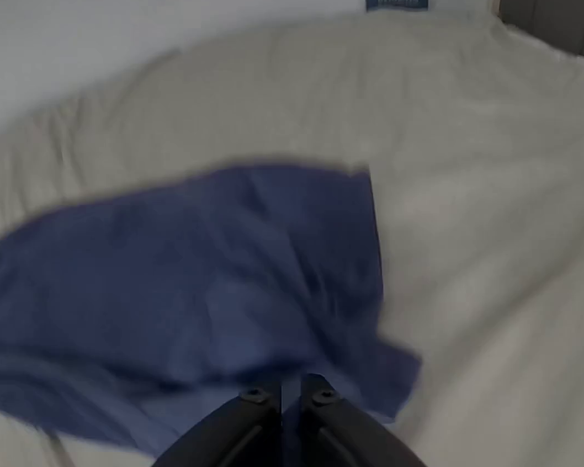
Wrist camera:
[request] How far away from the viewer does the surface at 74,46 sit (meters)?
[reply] Close to 0.630 meters.
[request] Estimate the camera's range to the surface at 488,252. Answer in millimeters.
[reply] That's 212 millimeters.
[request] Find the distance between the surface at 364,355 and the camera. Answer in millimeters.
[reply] The camera is 178 millimeters from the surface at 364,355.
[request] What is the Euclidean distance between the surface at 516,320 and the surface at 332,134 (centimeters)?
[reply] About 23.8 centimeters.
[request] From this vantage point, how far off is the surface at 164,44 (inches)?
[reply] Estimated at 23.4 inches.
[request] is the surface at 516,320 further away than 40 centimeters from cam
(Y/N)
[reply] N.
